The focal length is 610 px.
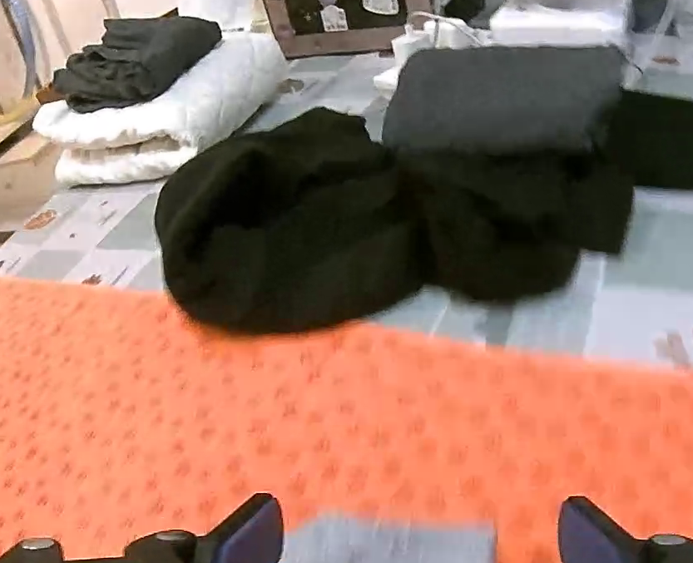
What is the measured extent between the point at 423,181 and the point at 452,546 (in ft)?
0.69

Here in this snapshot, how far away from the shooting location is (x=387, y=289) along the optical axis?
40.5cm

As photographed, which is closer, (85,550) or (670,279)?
(85,550)

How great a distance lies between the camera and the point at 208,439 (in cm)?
36.3

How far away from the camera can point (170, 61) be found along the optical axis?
648mm

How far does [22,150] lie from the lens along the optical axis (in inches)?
105.03

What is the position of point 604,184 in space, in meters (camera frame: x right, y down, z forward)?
(0.186, -0.075, 0.424)

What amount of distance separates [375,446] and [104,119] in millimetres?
521

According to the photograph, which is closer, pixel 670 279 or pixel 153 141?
pixel 670 279

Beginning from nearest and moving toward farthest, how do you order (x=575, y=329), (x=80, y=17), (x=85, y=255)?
(x=575, y=329), (x=85, y=255), (x=80, y=17)

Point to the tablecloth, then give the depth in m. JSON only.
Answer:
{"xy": [679, 283], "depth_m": 0.364}

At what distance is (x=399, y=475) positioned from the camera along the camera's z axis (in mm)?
310

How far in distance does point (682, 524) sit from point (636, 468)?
0.04 m

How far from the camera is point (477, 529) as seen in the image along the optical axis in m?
0.24

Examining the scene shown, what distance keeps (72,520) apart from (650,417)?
345 mm

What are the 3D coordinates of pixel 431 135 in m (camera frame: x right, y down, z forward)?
(0.065, -0.116, 0.481)

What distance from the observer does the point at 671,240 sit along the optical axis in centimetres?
39.7

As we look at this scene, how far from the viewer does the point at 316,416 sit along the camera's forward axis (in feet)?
1.17
